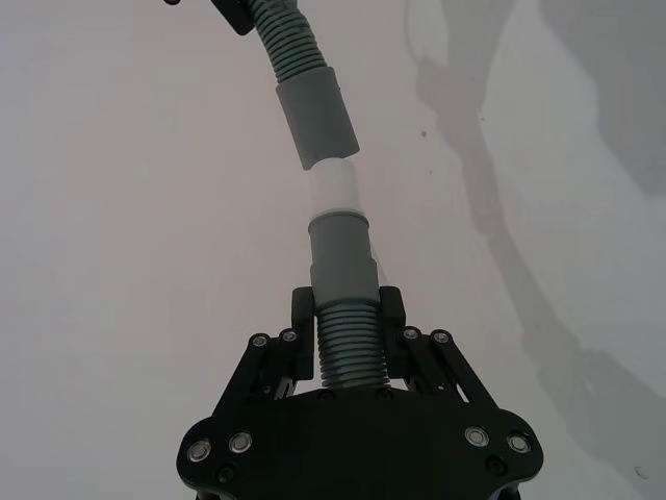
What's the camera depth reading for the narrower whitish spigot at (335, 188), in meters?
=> Approx. 0.167 m.
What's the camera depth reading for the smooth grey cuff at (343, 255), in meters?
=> Approx. 0.161 m.
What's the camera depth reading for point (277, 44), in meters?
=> Approx. 0.162 m.
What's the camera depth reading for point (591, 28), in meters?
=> Approx. 0.156 m.
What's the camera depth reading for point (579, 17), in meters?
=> Approx. 0.159 m.
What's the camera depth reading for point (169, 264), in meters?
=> Approx. 0.385 m.
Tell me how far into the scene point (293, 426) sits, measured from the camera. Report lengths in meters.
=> Approx. 0.102 m.
